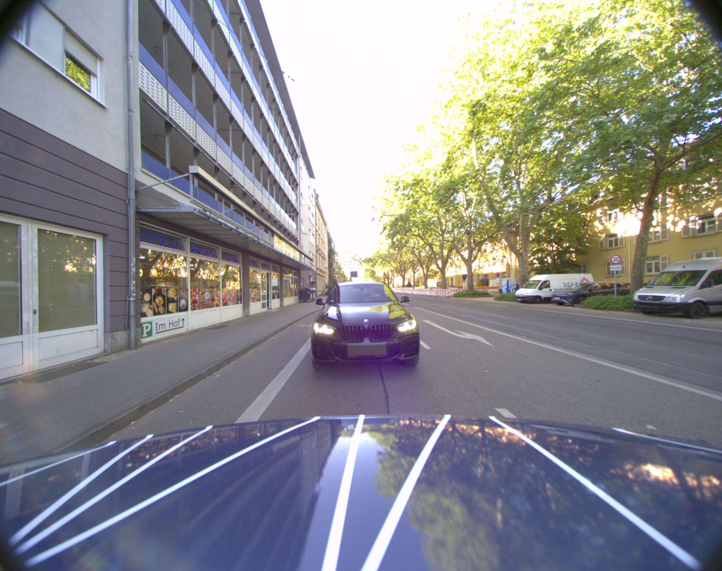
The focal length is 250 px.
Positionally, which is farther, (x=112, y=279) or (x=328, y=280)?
(x=328, y=280)

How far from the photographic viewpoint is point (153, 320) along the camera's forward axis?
6.45 meters

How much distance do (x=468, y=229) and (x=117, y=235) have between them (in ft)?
108

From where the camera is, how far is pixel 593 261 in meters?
29.3

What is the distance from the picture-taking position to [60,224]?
4.36m

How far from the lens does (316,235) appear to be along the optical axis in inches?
1436

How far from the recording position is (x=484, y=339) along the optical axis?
7.59 m

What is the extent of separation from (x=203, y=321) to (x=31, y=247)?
4.97m

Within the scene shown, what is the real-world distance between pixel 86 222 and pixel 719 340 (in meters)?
15.4

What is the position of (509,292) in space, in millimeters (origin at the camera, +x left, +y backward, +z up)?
(-16600, -28575, -502)

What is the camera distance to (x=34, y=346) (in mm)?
4070

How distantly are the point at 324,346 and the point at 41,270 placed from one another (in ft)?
16.0

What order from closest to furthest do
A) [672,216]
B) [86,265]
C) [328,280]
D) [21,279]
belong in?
1. [21,279]
2. [86,265]
3. [672,216]
4. [328,280]

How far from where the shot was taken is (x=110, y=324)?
5.21 meters

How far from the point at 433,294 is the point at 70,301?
130 ft

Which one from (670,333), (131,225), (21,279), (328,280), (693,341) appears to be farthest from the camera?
(328,280)

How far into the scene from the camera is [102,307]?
16.8 feet

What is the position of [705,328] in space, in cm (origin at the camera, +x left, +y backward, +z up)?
(-1281, -946, -148)

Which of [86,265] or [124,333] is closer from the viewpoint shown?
[86,265]

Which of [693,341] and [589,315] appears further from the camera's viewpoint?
[589,315]

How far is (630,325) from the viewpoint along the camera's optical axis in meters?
9.52

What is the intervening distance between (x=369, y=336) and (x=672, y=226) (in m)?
32.9

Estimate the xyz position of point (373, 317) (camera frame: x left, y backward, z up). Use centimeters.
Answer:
(-21, -464, -54)
